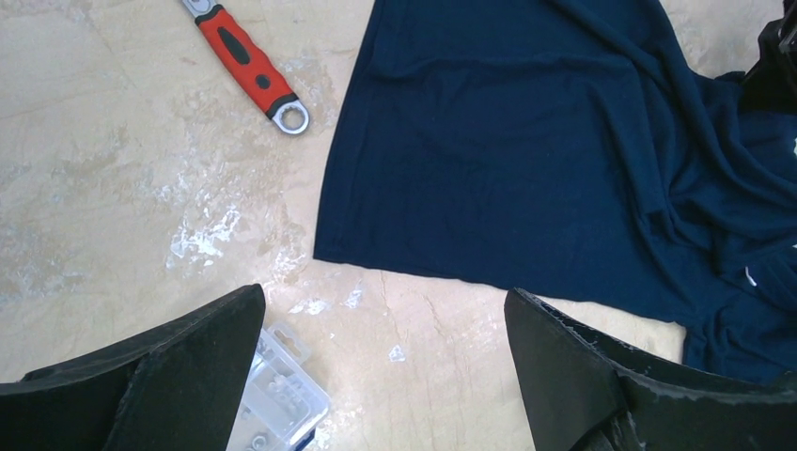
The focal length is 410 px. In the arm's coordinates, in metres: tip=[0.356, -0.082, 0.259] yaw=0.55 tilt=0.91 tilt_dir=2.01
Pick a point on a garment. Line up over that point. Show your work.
Garment: at (554, 168)
Where the gripper would land: (357, 267)
Gap right in the image ≈ 0.203 m
Gap up in the image ≈ 0.105 m
Image right, in the arm's axes = (cos(yaw), sin(yaw)) = (cos(0.55), sin(0.55)) = (0.853, 0.523)
Image up, in the arm's axes = (-sin(yaw), cos(yaw)) = (-0.523, 0.853)
Move = gap right × image right + gap up × image up = 0.203 × (0.853, 0.523) + 0.105 × (-0.523, 0.853) = (0.118, 0.196) m
Target = tip + move = (0.356, -0.082) + (0.118, 0.196) = (0.474, 0.114) m
Length of the move = √(0.118² + 0.196²) = 0.229 m
Lined up before the move (within 0.02 m)? 0.229 ≥ 0.02, so no
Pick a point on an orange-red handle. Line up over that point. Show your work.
Orange-red handle: at (247, 63)
Where the gripper would land: (357, 267)
Gap right in the image ≈ -0.104 m
Gap up in the image ≈ 0.183 m
Image right, in the arm's axes = (cos(yaw), sin(yaw)) = (cos(0.55), sin(0.55)) = (0.853, 0.523)
Image up, in the arm's axes = (-sin(yaw), cos(yaw)) = (-0.523, 0.853)
Move = gap right × image right + gap up × image up = -0.104 × (0.853, 0.523) + 0.183 × (-0.523, 0.853) = (-0.184, 0.102) m
Target = tip + move = (0.356, -0.082) + (-0.184, 0.102) = (0.172, 0.020) m
Length of the move = √((-0.184)² + 0.102²) = 0.210 m
Lined up before the move (within 0.02 m)? 0.210 ≥ 0.02, so no
